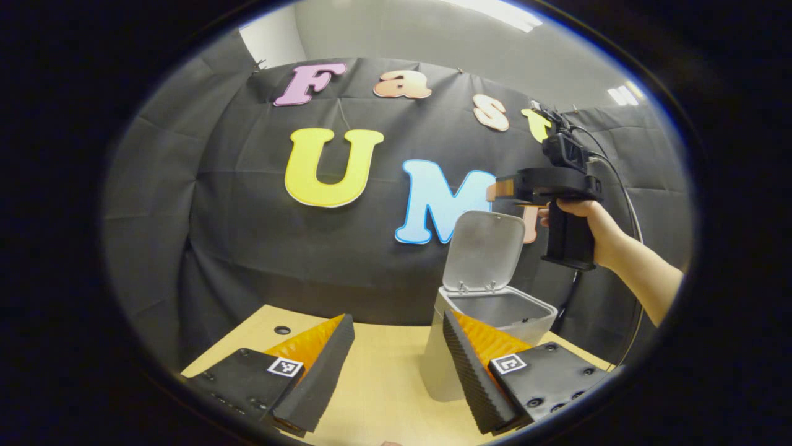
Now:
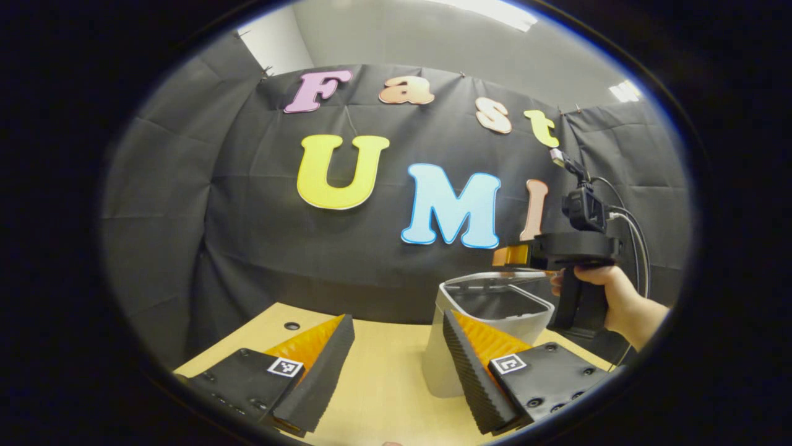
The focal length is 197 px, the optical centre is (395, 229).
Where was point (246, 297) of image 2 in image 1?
[234, 300]
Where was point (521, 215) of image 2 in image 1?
[518, 214]
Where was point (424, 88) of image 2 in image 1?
[421, 83]
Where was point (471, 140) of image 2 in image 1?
[468, 137]
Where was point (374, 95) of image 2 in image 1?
[369, 89]
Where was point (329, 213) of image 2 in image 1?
[319, 211]
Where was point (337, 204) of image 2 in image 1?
[327, 202]
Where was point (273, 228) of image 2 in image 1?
[261, 227]
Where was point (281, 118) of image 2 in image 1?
[271, 111]
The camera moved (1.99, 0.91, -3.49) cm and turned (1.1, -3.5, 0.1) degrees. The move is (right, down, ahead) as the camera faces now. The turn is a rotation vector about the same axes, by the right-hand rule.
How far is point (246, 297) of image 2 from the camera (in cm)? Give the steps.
In image 1: (234, 300)
Lens distortion: too large to triangulate
Depth by eye: about 71.8 cm
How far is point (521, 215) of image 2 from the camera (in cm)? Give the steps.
In image 1: (518, 214)
Lens distortion: too large to triangulate
Depth by eye: about 71.8 cm
